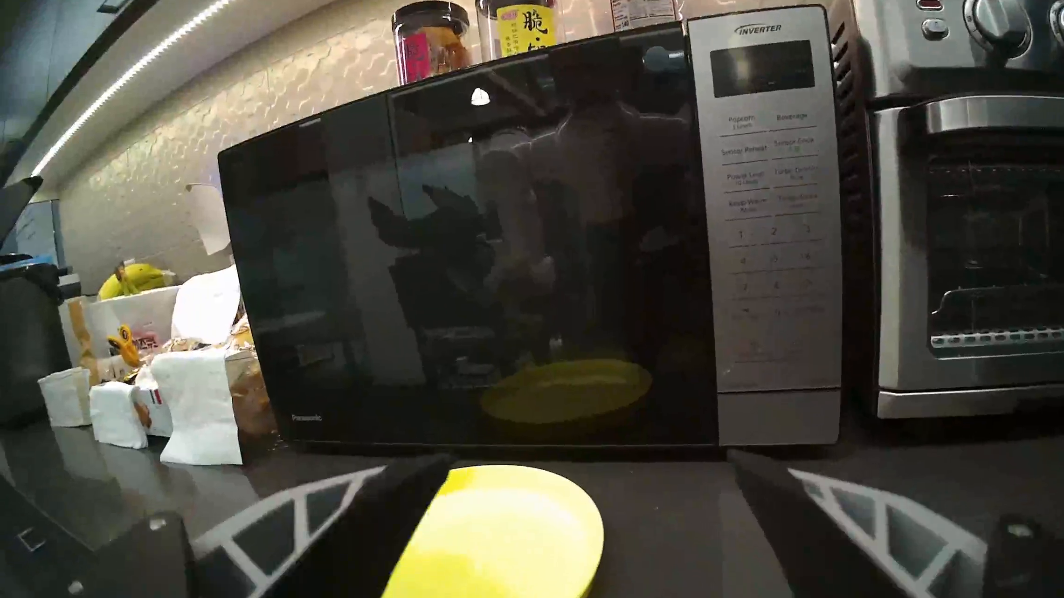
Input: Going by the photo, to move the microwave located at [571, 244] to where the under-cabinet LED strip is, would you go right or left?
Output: Left
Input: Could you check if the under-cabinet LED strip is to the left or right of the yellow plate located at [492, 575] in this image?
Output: Left
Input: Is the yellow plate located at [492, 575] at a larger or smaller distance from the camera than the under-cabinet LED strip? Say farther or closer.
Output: Closer
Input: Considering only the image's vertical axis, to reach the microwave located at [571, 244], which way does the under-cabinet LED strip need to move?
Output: Down
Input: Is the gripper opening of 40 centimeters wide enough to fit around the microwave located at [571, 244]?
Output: Yes
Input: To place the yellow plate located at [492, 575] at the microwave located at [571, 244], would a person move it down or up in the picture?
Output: Up
